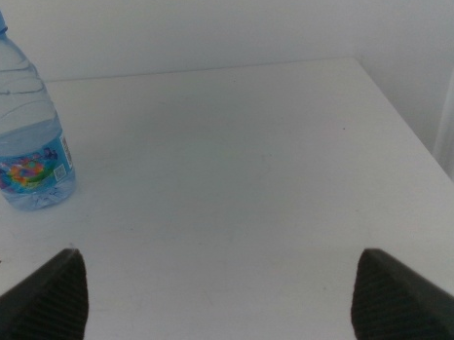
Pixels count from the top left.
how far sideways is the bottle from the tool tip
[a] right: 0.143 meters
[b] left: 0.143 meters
[b] left: 0.143 meters

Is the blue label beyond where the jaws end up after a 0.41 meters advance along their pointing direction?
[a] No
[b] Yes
[a] No

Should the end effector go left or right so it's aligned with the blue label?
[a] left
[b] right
[a] left

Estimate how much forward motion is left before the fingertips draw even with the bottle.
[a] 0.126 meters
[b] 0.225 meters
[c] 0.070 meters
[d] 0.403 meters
[b] 0.225 meters

